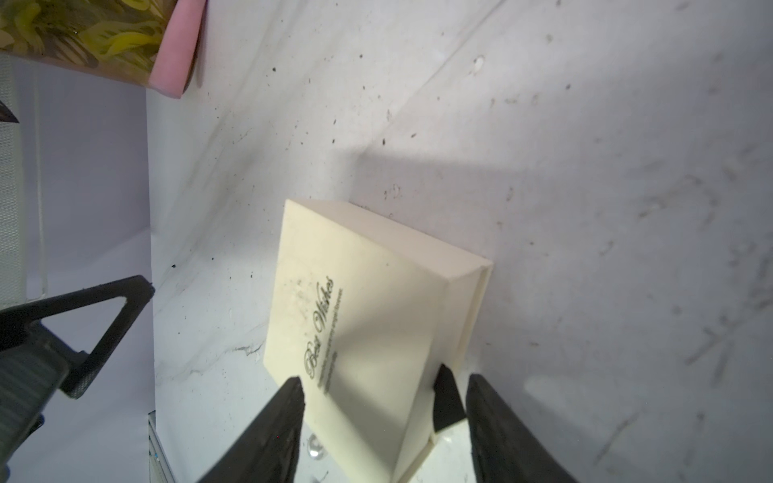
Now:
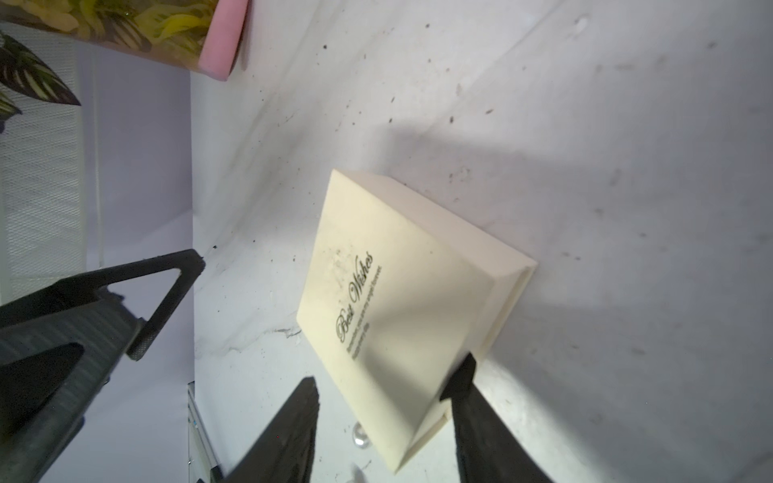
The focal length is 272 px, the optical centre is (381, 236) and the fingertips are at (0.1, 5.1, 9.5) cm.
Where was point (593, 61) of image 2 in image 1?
[489, 95]
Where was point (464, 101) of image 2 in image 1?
[393, 126]
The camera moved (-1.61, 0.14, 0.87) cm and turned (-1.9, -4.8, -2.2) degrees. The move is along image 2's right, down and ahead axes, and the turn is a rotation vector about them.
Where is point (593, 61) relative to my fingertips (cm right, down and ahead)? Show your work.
In image 1: (489, 95)
Lens distortion: small
With the camera's turn undone = (489, 95) rotated by (1.9, 4.8, 2.2) degrees = (525, 82)
Disparity in x = 525 - 593 = -68 px
Pixels from centre = 525 - 381 = 144 px
Depth = (focal length · move right - pixels from centre · move ahead) / disparity = (272 · (-1.61) - 144 · 0.87) / (-68) = (-437.92 - 125.28) / (-68) = -563.2 / (-68) = 8.3 cm
Right of the camera ≈ 6.5 cm
Down from the camera ≈ -5.0 cm
From the fingertips = (right, down, depth) - fingertips = (6.5, -5.0, 8.3) - (0.1, 5.1, 9.5) = (6.4, -10.1, -1.2) cm
Between the fingers? no
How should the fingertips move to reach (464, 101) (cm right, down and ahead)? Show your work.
In image 1: (393, 126)
Lens distortion: small
With the camera's turn undone = (393, 126) rotated by (1.9, 4.8, 2.2) degrees = (421, 115)
Disparity in x = 421 - 464 = -43 px
Pixels from centre = 421 - 381 = 40 px
Depth = (focal length · move right - pixels from centre · move ahead) / disparity = (272 · (-1.61) - 40 · 0.87) / (-43) = (-437.92 - 34.8) / (-43) = -472.72 / (-43) = 11.0 cm
Right of the camera ≈ 3.3 cm
Down from the camera ≈ -5.1 cm
From the fingertips = (right, down, depth) - fingertips = (3.3, -5.1, 11.0) - (0.1, 5.1, 9.5) = (3.2, -10.2, 1.5) cm
Between the fingers? no
